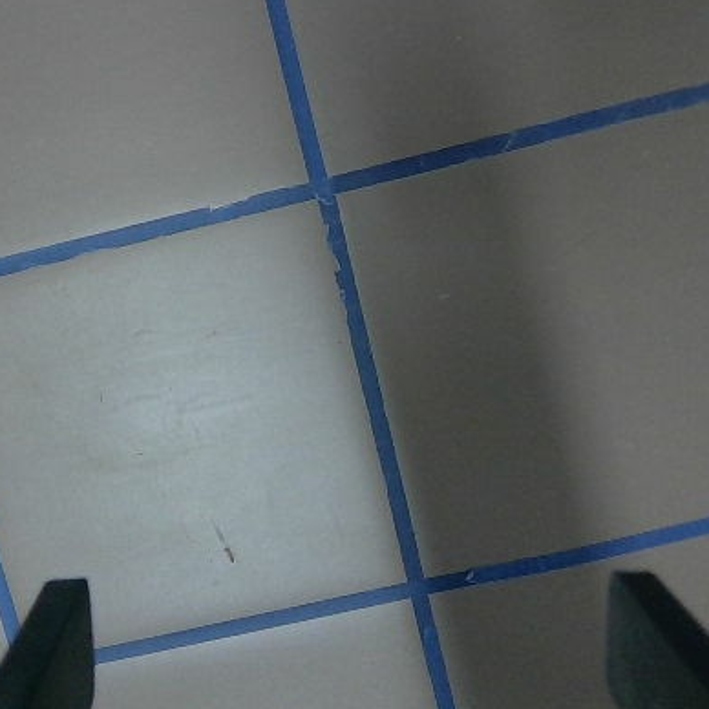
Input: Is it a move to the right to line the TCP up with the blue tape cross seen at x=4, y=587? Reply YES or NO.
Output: NO
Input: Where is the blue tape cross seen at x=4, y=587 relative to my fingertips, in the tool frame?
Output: left 7.0 inches / down 6.2 inches / forward 12.8 inches
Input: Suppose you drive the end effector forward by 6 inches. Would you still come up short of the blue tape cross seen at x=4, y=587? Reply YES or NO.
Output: YES
